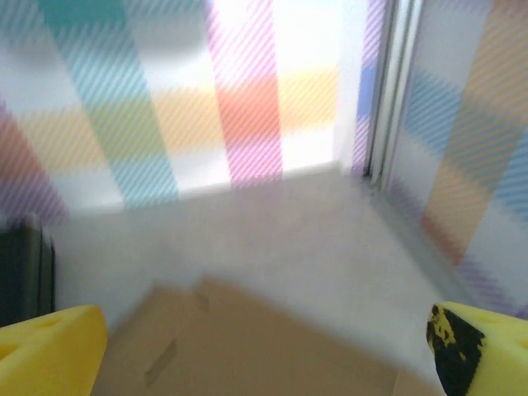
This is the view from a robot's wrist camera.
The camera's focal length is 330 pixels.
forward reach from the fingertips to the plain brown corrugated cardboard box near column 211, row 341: 16.6 centimeters
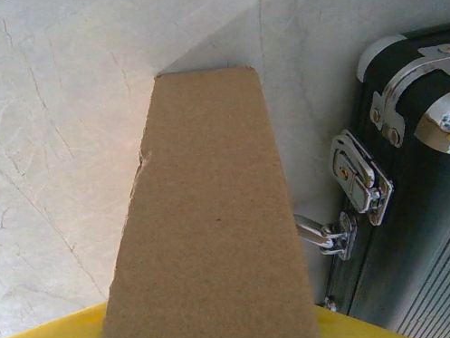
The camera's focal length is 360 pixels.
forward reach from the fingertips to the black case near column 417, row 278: 5.4 centimeters
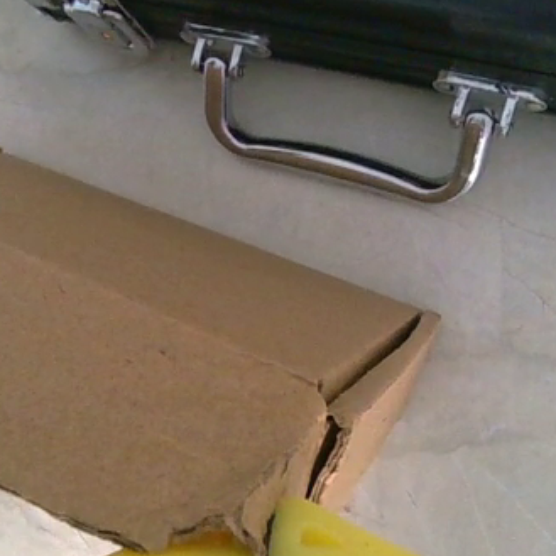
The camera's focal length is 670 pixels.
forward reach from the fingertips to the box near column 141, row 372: 2.1 centimeters
